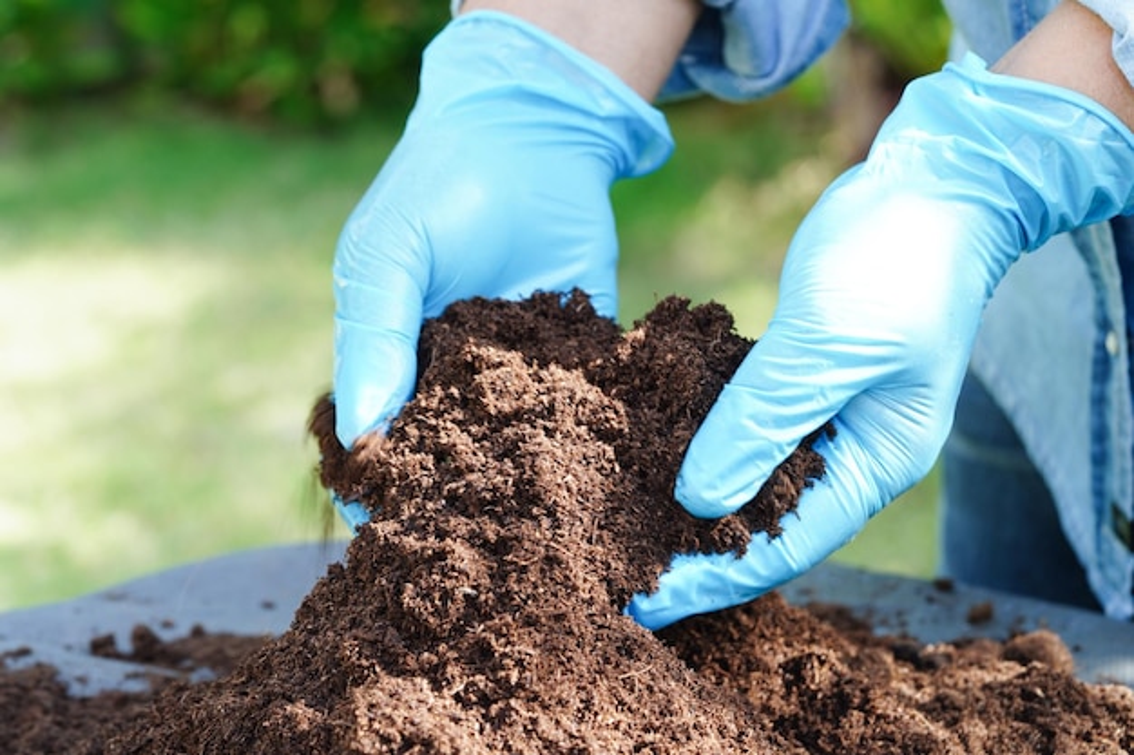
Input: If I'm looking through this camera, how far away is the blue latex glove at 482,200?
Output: The camera is separated from the blue latex glove at 482,200 by 66.3 cm.
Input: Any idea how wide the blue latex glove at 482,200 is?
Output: To fit around the blue latex glove at 482,200, the fingers should spread 9.5 cm.
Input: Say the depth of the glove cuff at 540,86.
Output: The glove cuff at 540,86 lies at roughly 68.5 cm from the camera.
